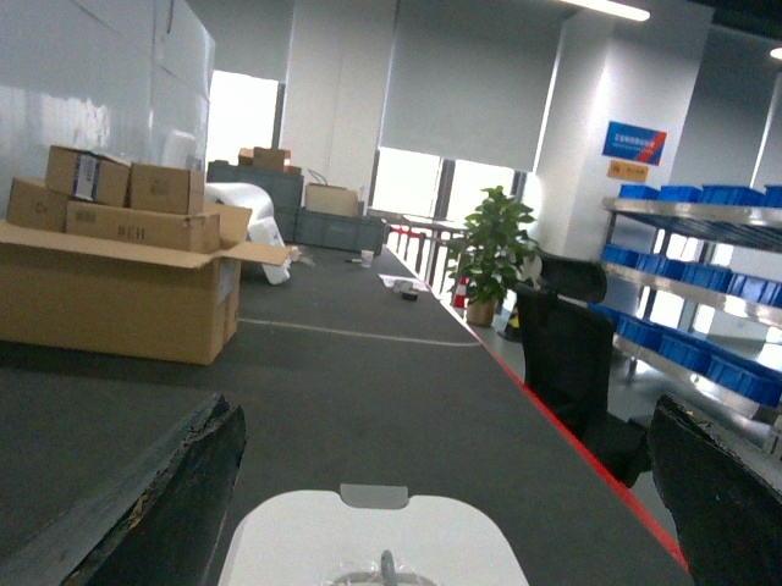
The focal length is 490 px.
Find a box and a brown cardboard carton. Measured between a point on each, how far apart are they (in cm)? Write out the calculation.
Box: pixel (86, 176), depth ≈ 99.6 cm
Brown cardboard carton: pixel (153, 228), depth ≈ 101.3 cm
Difference across the image ≈ 16.7 cm
Depth difference = 101.3 − 99.6 = 1.7 cm
Total distance = √(difference across the image² + depth difference²) = √(16.7² + 1.7²) = 16.8 cm
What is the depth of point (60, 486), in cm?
63.9
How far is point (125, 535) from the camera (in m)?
0.06
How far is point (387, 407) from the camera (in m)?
1.02
